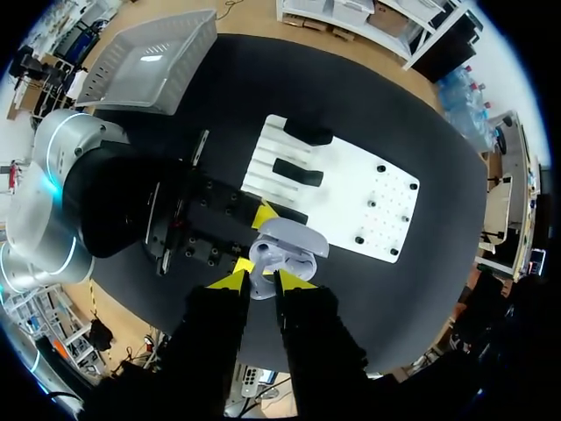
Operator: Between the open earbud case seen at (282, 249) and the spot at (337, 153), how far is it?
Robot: 20.1 cm
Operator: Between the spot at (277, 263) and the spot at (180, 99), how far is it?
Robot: 32.5 cm
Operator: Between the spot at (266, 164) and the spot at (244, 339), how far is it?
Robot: 32.8 cm
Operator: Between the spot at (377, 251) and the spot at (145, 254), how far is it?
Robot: 41.9 cm
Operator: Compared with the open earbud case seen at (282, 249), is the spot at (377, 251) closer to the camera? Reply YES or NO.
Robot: NO
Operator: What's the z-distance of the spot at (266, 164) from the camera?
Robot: 26.7 cm
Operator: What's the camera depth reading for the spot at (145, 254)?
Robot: 28.7 cm
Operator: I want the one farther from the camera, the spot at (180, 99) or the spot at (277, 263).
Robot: the spot at (180, 99)
